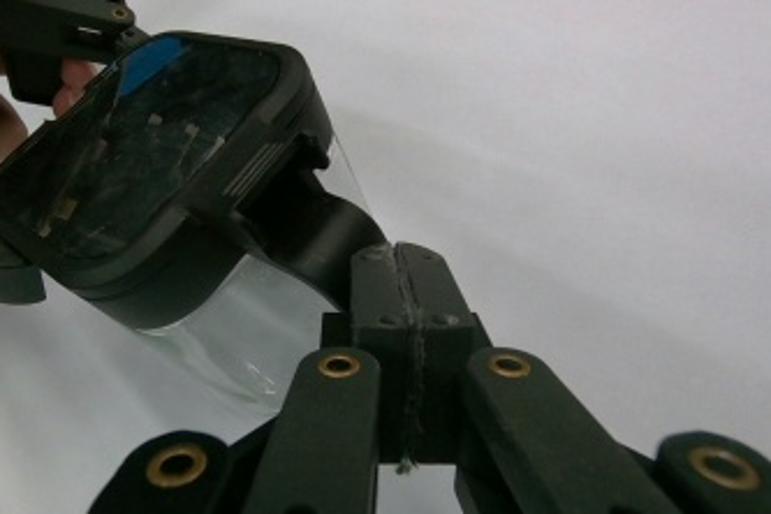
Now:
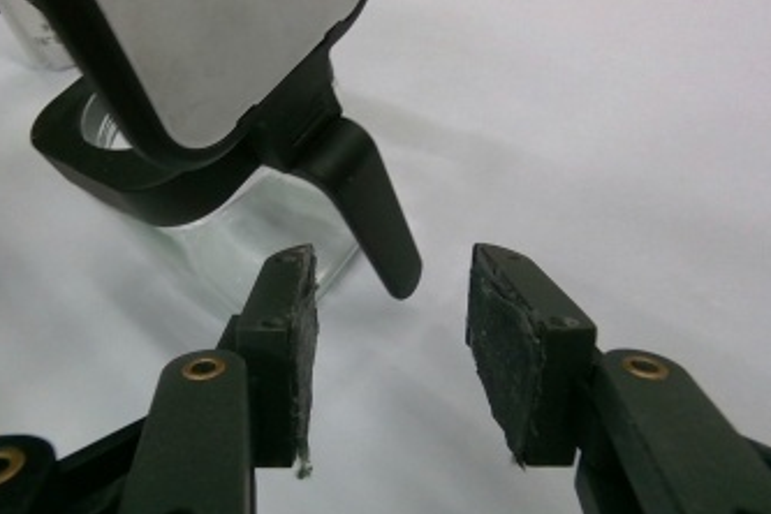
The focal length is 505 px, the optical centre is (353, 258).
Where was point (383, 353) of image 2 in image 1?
hidden
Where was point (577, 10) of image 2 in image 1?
[615, 17]
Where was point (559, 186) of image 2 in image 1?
[598, 233]
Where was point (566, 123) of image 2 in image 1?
[604, 156]
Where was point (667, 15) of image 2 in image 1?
[722, 20]
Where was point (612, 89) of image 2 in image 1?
[658, 113]
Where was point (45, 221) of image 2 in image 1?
hidden
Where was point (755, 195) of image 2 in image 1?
out of view
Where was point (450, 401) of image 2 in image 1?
hidden
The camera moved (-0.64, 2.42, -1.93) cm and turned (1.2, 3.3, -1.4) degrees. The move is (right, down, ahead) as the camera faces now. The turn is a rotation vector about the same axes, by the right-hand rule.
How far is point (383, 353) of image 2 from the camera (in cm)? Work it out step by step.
Same point in image 1: hidden, so can't triangulate
Estimated depth ≈ 16.6 cm
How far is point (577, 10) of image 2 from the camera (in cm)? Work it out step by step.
Same point in image 1: (615, 17)
Lens distortion: small
Without the rotation = (615, 17) rotated by (-1.2, -3.3, 1.4) degrees = (582, 42)
Parallax in y = 42 - 10 = 32 px
Pixels from centre = 42 - 258 = -216 px
Depth = (focal length · move down - pixels from centre · move ahead) / parallax = (505 · 2.42 - (-216) · (-1.93)) / 32 = (1222.1 - 416.88) / 32 = 805.22 / 32 = 25.2 cm
